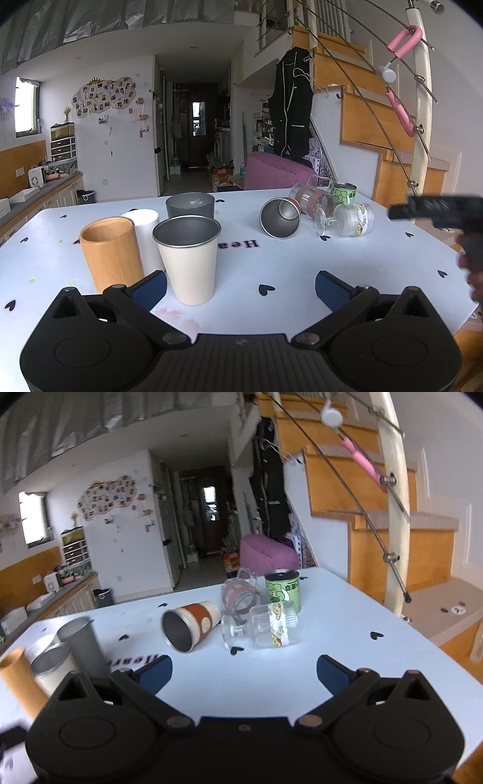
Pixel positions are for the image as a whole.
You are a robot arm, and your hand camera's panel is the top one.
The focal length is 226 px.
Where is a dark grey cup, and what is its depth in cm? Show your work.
Pixel: (189, 205)
Opposite edges: (166, 205), (214, 205)
Size in pixels = 214 - 166 = 48 px
Physical size ≈ 7.3 cm
Distance from the camera = focal length × physical size / size in pixels = 226 × 7.3 / 48 = 34.4 cm
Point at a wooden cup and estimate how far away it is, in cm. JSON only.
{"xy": [110, 253], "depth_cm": 20.3}
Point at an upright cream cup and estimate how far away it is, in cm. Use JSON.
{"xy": [188, 259], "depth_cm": 24.0}
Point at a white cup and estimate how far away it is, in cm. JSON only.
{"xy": [145, 234], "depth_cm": 28.3}
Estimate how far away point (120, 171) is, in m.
2.593
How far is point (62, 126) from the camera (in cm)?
202.6
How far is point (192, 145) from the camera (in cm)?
436.0
